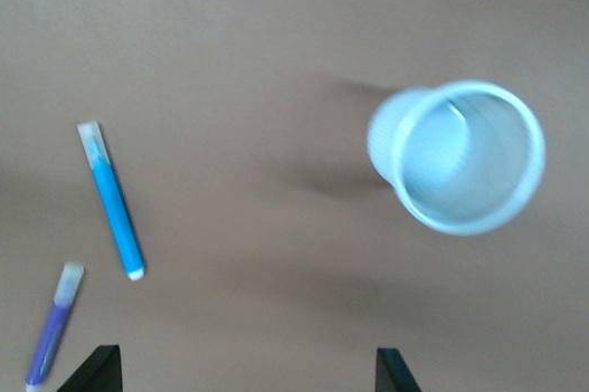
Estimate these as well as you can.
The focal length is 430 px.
Input: need to line up on the cup @ (x=458, y=155), how much each way
Answer in centimeters. Use signs: + is right and down.
Output: 15, -7
Input: Which direction and how far sideways to align the fingertips with the blue marker @ (x=113, y=201)? Answer in centimeters. Positive means right.
Output: -12
Input: How far is the blue marker @ (x=113, y=201) from me, looking through this camera? Answer in centimeters.
Output: 35
